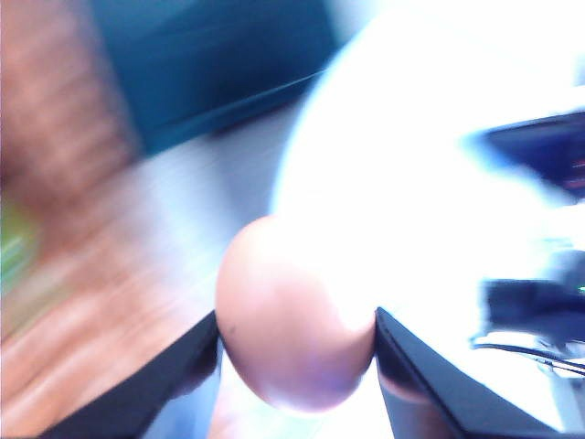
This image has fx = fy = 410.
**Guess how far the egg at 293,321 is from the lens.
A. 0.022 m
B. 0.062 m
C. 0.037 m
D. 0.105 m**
D

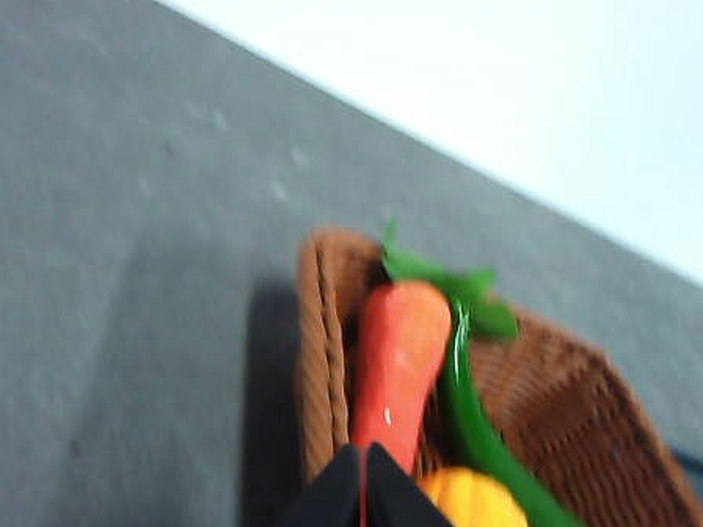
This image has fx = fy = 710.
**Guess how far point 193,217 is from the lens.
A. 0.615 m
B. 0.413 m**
B

